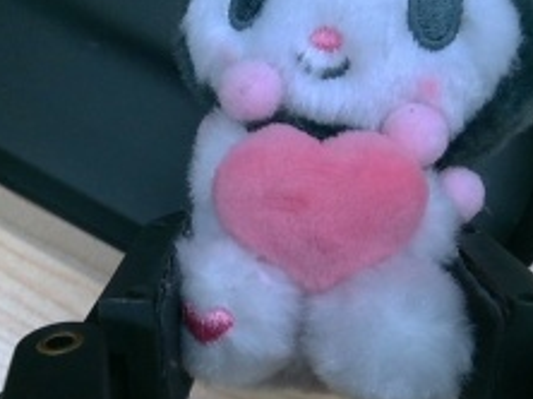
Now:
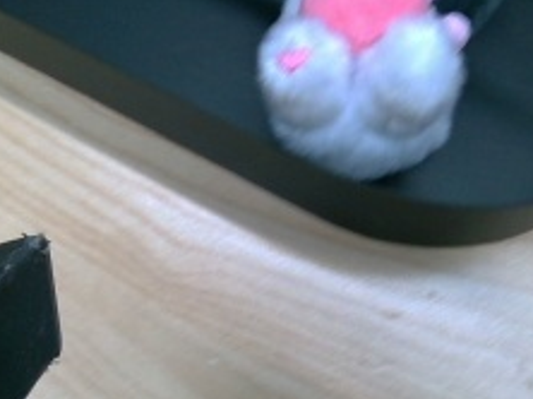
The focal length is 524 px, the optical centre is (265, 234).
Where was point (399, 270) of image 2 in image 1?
hidden
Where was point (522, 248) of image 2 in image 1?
hidden
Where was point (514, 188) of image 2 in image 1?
hidden
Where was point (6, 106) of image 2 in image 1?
out of view
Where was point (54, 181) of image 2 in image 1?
out of view
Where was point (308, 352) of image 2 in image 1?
out of view
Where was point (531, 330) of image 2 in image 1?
out of view
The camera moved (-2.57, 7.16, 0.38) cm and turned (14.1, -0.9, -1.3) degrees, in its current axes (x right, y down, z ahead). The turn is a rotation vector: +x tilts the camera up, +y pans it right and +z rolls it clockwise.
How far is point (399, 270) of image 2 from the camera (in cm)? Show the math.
Match in image 1: hidden, so can't triangulate
Depth ≈ 15.6 cm
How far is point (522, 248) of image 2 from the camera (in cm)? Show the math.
Match in image 1: hidden, so can't triangulate
Depth ≈ 15.9 cm
